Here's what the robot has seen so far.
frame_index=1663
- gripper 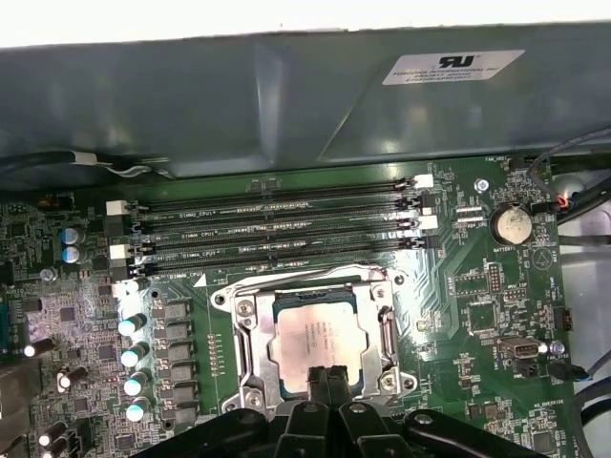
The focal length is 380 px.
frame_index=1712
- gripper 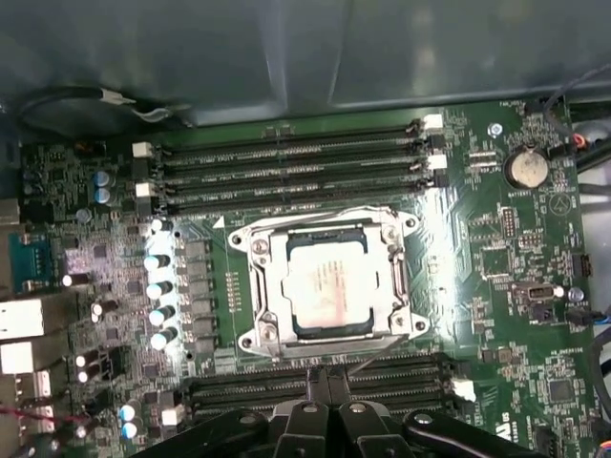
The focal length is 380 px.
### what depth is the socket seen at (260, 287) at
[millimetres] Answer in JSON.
{"result_mm": 203}

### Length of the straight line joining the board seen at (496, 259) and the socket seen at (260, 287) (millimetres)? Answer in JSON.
{"result_mm": 131}

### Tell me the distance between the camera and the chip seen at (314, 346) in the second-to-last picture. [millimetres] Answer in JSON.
{"result_mm": 192}

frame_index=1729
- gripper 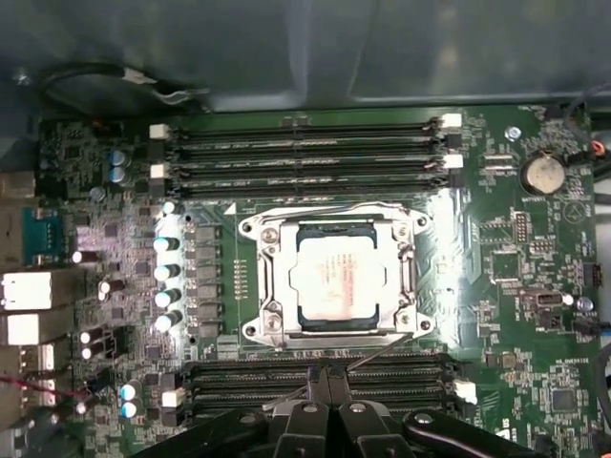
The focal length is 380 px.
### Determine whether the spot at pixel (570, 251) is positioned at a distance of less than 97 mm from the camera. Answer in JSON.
{"result": false}

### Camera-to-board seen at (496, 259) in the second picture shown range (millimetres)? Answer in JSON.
{"result_mm": 209}

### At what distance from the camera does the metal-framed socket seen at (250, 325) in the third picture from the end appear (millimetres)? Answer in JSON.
{"result_mm": 193}

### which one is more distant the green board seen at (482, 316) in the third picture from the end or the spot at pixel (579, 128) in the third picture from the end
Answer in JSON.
{"result": "green board seen at (482, 316) in the third picture from the end"}

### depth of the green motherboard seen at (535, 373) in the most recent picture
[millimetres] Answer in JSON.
{"result_mm": 206}

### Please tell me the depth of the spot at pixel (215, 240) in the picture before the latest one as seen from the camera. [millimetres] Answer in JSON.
{"result_mm": 207}

